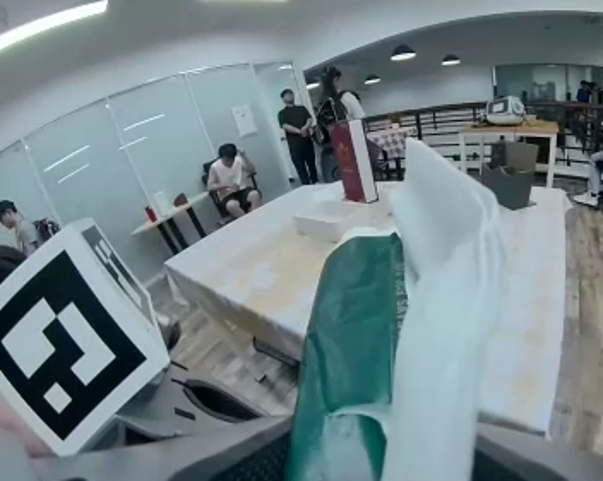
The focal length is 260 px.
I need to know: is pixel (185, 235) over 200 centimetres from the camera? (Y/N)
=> Y
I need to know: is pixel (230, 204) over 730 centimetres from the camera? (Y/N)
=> N
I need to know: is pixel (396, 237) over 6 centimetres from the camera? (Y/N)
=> Y
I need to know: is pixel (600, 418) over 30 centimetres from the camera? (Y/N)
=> Y
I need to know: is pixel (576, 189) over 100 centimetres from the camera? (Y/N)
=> Y
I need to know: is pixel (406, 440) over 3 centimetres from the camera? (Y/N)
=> Y
